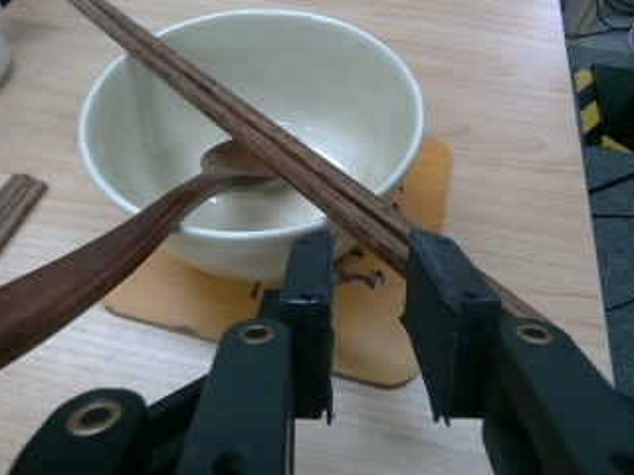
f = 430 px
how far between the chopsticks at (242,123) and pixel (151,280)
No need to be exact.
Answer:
9 cm
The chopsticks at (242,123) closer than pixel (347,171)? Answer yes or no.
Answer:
Yes
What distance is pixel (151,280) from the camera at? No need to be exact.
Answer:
19 cm
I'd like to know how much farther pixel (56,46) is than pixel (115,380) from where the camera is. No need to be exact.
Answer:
12 cm
